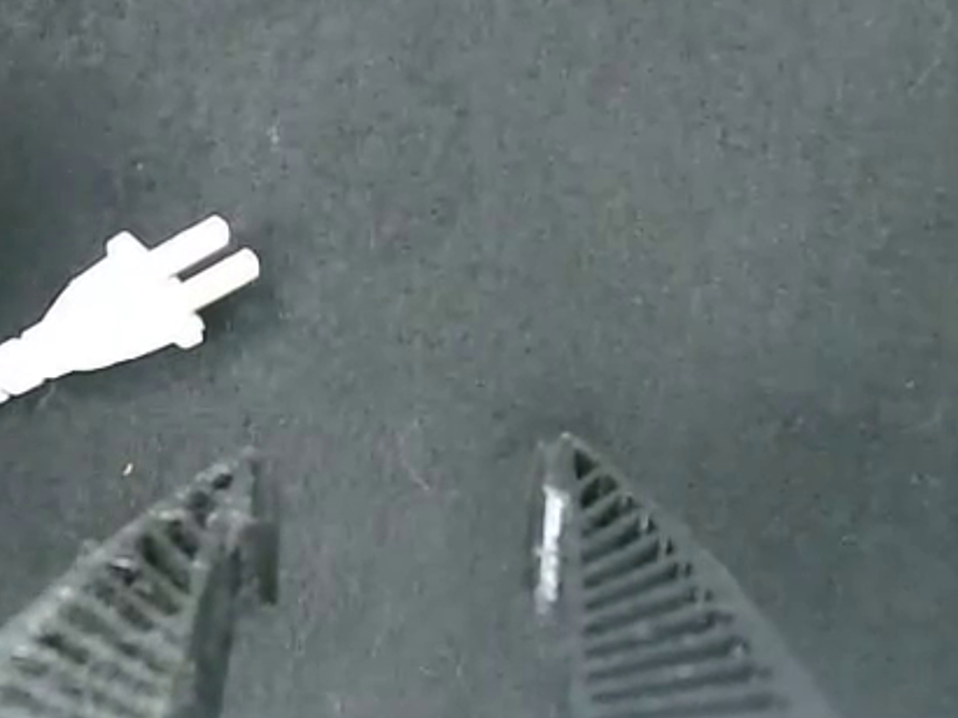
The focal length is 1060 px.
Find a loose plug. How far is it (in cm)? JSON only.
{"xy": [122, 311], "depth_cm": 17.4}
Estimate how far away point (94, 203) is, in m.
0.192
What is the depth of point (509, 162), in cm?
19.5
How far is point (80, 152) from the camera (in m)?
0.193
